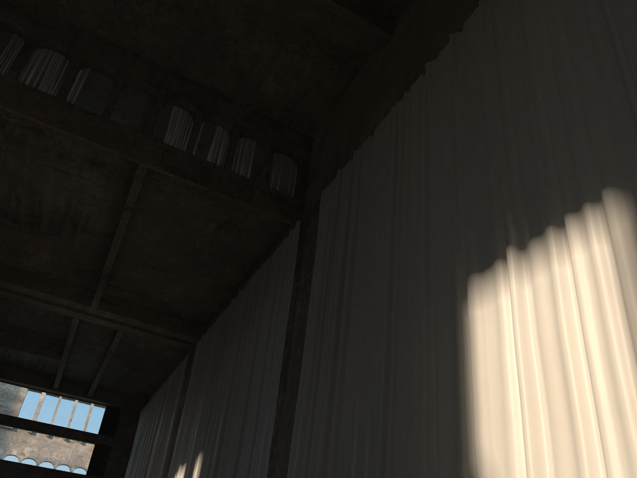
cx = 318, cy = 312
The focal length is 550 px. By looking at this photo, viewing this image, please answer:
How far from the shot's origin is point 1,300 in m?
18.1

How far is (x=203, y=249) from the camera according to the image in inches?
568

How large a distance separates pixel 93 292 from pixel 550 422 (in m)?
15.5

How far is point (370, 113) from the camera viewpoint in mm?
10476

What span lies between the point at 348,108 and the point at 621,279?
8.95 meters

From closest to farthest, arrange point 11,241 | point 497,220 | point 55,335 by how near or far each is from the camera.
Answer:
point 497,220, point 11,241, point 55,335

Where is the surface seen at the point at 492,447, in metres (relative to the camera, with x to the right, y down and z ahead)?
(1.51, 1.17, 4.75)

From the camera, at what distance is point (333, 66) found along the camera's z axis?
1179 cm

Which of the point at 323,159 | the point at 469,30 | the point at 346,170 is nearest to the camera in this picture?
the point at 469,30

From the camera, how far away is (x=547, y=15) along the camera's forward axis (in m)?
5.91

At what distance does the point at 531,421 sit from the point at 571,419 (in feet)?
1.15

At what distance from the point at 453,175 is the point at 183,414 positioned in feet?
40.1

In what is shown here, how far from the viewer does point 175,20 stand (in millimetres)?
11212

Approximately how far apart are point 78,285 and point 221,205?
6662 millimetres

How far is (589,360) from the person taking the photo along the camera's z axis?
13.4ft

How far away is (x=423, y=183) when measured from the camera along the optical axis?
7.27 m

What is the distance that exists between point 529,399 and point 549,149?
2512 mm

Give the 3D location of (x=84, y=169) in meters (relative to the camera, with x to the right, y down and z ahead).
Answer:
(-5.18, -3.18, 12.13)

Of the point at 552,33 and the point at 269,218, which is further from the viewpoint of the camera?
the point at 269,218

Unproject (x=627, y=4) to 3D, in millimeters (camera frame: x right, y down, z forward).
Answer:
(2785, -2773, 4920)

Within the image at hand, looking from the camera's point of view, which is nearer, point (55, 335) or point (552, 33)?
point (552, 33)

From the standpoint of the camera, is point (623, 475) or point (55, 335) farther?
point (55, 335)

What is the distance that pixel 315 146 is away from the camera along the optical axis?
1316 cm
